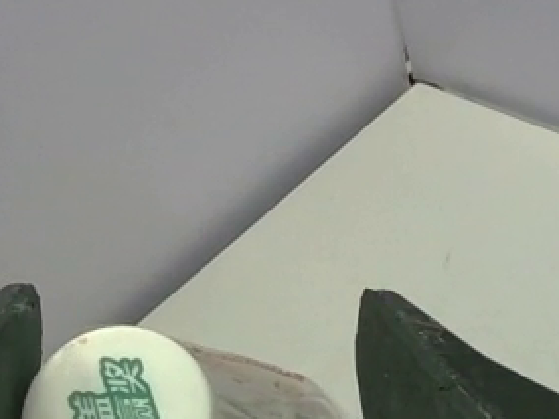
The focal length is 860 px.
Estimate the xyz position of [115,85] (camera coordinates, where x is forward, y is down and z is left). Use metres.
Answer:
(0.712, -0.104, 0.139)

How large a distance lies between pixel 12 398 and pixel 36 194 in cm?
60.5

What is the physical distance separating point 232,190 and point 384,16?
0.811 feet

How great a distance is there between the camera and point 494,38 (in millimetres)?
843

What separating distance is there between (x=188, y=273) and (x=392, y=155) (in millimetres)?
244

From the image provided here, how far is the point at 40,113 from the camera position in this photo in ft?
2.21

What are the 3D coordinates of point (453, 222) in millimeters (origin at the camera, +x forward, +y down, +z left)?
(819, 12, -161)

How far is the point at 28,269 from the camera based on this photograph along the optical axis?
72.3 centimetres

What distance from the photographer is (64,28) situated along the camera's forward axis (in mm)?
657

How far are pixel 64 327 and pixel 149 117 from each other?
207 mm

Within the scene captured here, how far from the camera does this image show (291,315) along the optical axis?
785 millimetres

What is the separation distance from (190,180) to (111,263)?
10.8 centimetres

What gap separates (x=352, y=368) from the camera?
2.397 feet

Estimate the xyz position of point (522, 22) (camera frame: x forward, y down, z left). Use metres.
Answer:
(0.804, -0.172, -0.222)

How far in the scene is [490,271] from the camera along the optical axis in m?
0.77

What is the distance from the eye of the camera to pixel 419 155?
0.89m

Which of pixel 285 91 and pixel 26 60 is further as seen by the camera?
pixel 285 91

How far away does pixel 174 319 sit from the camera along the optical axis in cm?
81.5

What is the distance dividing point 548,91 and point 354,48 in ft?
0.64
